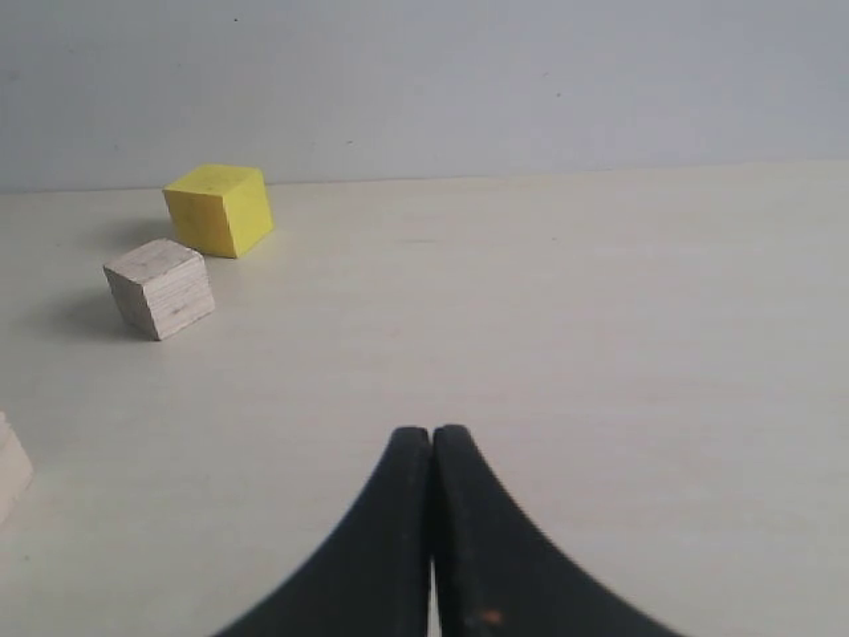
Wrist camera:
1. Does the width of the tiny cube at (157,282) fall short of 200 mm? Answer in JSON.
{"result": true}
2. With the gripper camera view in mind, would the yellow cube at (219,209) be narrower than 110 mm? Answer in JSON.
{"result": true}
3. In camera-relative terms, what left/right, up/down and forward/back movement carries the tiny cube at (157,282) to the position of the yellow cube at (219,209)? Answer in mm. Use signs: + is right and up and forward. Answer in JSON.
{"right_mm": 15, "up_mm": 62, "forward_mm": 91}
